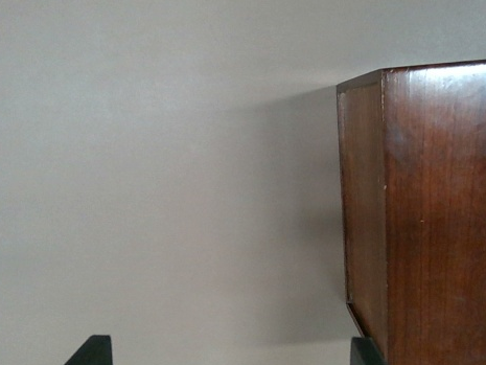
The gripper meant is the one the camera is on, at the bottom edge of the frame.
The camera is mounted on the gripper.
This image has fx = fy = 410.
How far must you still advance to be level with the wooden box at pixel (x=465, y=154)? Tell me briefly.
Something like 0.238 m.
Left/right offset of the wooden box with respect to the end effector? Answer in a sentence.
My estimate is 0.214 m to the right.
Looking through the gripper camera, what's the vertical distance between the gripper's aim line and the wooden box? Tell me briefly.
Target offset 0.092 m up.
